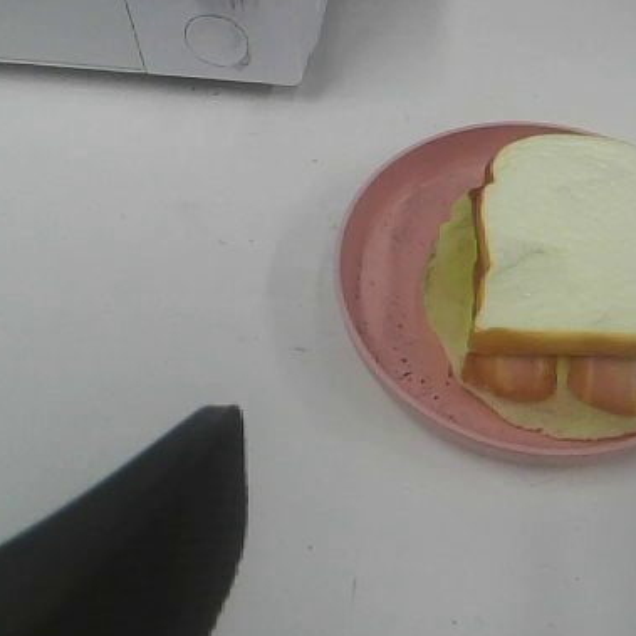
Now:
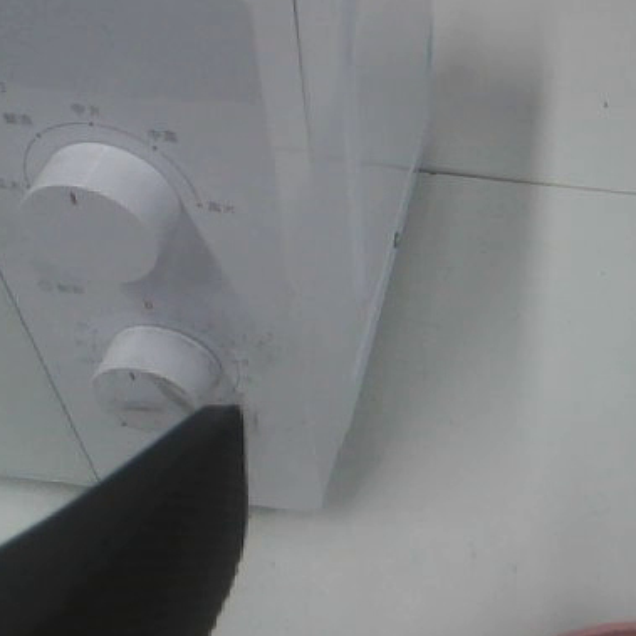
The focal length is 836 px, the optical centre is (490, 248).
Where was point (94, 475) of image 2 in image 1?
[141, 61]
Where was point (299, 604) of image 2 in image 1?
[292, 143]
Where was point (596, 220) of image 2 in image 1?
out of view
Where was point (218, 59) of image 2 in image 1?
out of view
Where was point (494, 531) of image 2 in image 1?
[421, 109]
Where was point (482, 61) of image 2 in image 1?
out of view
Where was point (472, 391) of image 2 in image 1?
[402, 38]
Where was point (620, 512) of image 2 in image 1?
[507, 100]
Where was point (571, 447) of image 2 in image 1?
[474, 68]
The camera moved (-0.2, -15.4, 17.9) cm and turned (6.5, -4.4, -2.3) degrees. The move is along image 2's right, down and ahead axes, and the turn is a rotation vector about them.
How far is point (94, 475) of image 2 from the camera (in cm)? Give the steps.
In image 1: (141, 61)
Lens distortion: small
Without the rotation = (141, 61) rotated by (-6.5, 4.4, 2.3) degrees = (226, 150)
Disparity in y = 150 - 475 = -325 px
Pixels from centre = 150 - 248 = -98 px
Depth = (focal length * move down - pixels from centre * move ahead) / disparity = (836 * (-15.4) - (-98) * 17.9) / (-325) = (-12874.4 - (-1754.2)) / (-325) = -11120.2 / (-325) = 34.2 cm
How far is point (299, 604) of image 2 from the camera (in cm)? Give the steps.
In image 1: (292, 143)
Lens distortion: small
Without the rotation = (292, 143) rotated by (-6.5, 4.4, 2.3) degrees = (362, 233)
Disparity in y = 233 - 604 = -371 px
Pixels from centre = 233 - 248 = -15 px
Depth = (focal length * move down - pixels from centre * move ahead) / disparity = (836 * (-15.4) - (-15) * 17.9) / (-371) = (-12874.4 - (-268.5)) / (-371) = -12605.9 / (-371) = 34.0 cm
